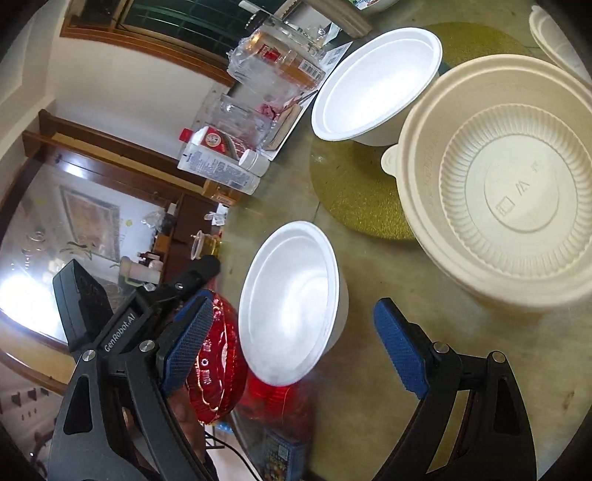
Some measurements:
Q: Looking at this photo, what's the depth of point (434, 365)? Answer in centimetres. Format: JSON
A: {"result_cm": 6.2}
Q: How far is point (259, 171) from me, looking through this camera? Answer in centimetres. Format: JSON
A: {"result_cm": 41.6}
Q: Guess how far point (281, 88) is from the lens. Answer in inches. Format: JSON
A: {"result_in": 16.4}
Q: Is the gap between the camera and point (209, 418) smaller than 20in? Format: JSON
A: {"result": true}
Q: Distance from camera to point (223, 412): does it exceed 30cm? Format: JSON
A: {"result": false}
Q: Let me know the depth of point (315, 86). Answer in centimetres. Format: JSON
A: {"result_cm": 36.6}
